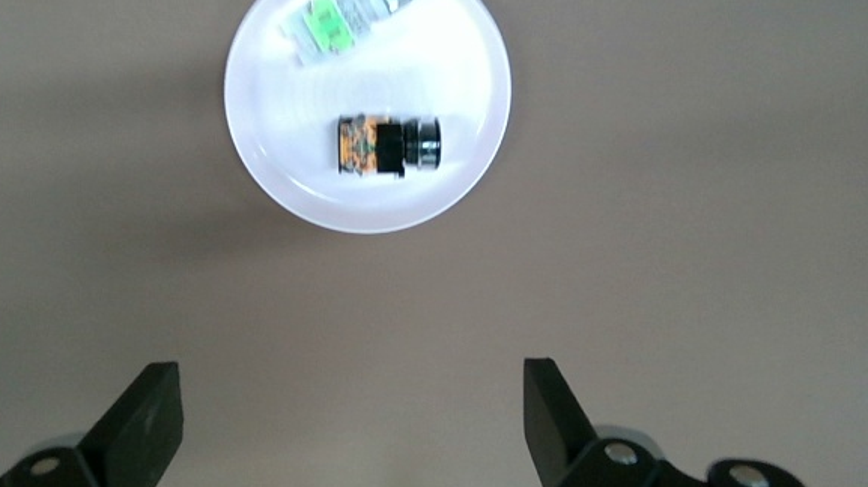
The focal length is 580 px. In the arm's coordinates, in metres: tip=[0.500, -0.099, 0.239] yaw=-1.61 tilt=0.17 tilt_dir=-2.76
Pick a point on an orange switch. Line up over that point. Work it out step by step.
Orange switch: at (387, 146)
Where the gripper would land: (345, 161)
Error right in the image: about 0.028 m
Error up in the image: about 0.009 m
Image right, in the arm's axes = (cos(yaw), sin(yaw)) = (cos(-1.61), sin(-1.61)) = (-0.039, -0.999)
Image up, in the arm's axes = (-sin(yaw), cos(yaw)) = (0.999, -0.039)
Move = error right * image right + error up * image up = 0.028 * (-0.039, -0.999) + 0.009 * (0.999, -0.039) = (0.008, -0.028) m
New position = tip + move = (0.500, -0.099) + (0.008, -0.028) = (0.508, -0.127) m
Distance to move = sqrt(0.008^2 + (-0.028)^2) = 0.029 m
Lined up before moving (within 0.02 m)? 0.029 >= 0.02, so no
